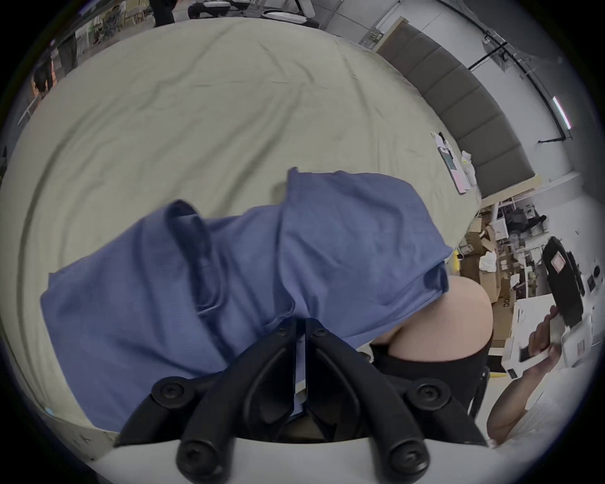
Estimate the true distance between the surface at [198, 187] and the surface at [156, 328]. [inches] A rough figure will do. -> My estimate is 5 inches.
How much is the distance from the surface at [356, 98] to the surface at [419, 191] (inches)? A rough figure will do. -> It comes to 9 inches.
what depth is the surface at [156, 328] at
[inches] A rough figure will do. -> The depth is 3 inches.
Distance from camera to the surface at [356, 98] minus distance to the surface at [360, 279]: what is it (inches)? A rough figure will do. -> It's 5 inches farther away.
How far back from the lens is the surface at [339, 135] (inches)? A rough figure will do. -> About 9 inches.
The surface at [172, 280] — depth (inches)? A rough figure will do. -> Roughly 4 inches.
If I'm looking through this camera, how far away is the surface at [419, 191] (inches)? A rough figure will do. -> It's roughly 11 inches from the lens.
